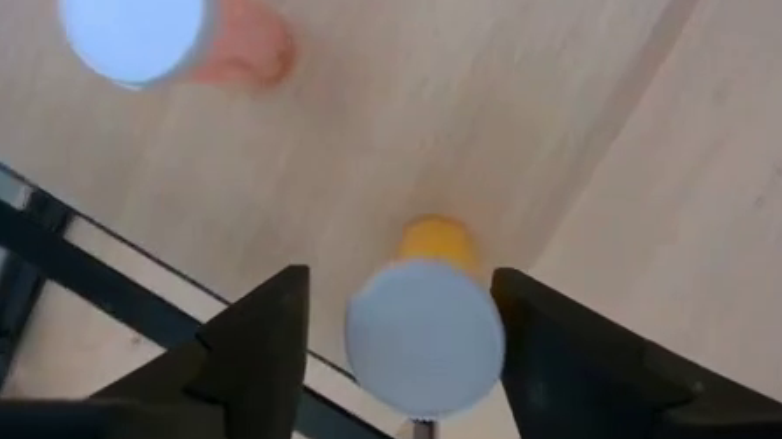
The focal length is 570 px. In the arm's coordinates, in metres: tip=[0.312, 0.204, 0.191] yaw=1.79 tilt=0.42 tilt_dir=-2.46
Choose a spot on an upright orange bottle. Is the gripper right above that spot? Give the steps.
Upright orange bottle: at (425, 327)
Going straight down, the gripper lands at: (403, 296)
Gap right in the picture: about 0.006 m
Gap up in the picture: about 0.000 m
Picture right, in the arm's axes = (cos(yaw), sin(yaw)) = (cos(1.79), sin(1.79)) = (-0.217, 0.976)
Picture up, in the arm's axes = (-sin(yaw), cos(yaw)) = (-0.976, -0.217)
Move = gap right * picture right + gap up * picture up = 0.006 * (-0.217, 0.976) + 0.000 * (-0.976, -0.217) = (-0.001, 0.006) m
Target = tip + move = (0.312, 0.204) + (-0.001, 0.006) = (0.311, 0.210) m
Length of the move = sqrt((-0.001)^2 + 0.006^2) = 0.006 m
Lined up (within 0.02 m)? 0.006 < 0.02, so yes
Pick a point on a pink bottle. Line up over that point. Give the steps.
Pink bottle: at (165, 13)
Going straight down, the gripper lands at: (403, 296)
Gap right in the picture: about -0.035 m
Gap up in the picture: about 0.049 m
Picture right, in the arm's axes = (cos(yaw), sin(yaw)) = (cos(1.79), sin(1.79)) = (-0.217, 0.976)
Picture up, in the arm's axes = (-sin(yaw), cos(yaw)) = (-0.976, -0.217)
Move = gap right * picture right + gap up * picture up = -0.035 * (-0.217, 0.976) + 0.049 * (-0.976, -0.217) = (-0.040, -0.045) m
Target = tip + move = (0.312, 0.204) + (-0.040, -0.045) = (0.272, 0.159) m
Length of the move = sqrt((-0.040)^2 + (-0.045)^2) = 0.060 m
Lined up before the move (within 0.02 m)? 0.060 >= 0.02, so no
